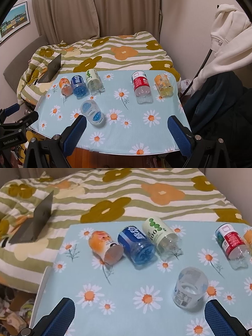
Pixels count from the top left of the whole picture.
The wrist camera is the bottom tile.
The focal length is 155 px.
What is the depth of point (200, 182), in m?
1.055
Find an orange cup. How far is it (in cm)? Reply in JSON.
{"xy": [104, 247], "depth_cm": 35.8}
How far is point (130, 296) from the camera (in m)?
0.338
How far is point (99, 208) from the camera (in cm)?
88.5
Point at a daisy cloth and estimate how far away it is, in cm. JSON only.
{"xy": [129, 327], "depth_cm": 29.0}
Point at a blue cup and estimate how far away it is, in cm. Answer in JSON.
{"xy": [138, 247], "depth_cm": 35.2}
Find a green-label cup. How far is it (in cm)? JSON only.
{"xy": [163, 239], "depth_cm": 37.3}
